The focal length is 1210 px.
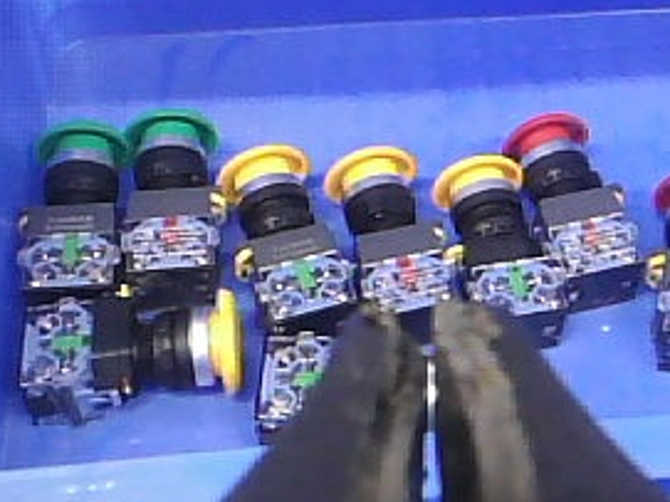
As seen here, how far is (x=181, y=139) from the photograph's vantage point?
0.499 m

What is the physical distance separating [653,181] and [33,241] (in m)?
0.258

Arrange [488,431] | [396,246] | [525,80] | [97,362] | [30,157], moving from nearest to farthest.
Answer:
[488,431], [97,362], [396,246], [30,157], [525,80]

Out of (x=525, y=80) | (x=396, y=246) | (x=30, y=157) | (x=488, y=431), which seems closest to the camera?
(x=488, y=431)

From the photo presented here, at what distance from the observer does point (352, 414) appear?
0.319 feet

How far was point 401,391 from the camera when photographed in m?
0.105

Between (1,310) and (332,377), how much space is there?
37.0cm

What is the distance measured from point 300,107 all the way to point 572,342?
16.6 centimetres

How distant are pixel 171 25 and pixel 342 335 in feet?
1.563

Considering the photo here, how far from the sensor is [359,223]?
0.485 m

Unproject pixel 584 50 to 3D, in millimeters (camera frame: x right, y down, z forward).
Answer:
(120, -95, 569)

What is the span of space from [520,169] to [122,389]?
180 mm

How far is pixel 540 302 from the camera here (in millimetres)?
458

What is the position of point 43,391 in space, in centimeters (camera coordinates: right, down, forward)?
(-10.1, 4.8, 44.2)

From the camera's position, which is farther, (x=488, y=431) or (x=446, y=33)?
(x=446, y=33)

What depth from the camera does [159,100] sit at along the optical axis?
555 mm

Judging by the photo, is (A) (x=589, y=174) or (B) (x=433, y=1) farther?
(B) (x=433, y=1)

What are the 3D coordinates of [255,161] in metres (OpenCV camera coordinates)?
(-0.032, -0.036, 0.491)

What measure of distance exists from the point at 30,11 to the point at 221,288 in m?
0.152

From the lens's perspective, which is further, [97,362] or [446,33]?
[446,33]

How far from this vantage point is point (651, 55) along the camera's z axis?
56.5 centimetres

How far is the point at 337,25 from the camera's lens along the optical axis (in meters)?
0.579

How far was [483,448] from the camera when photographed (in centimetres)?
9.1
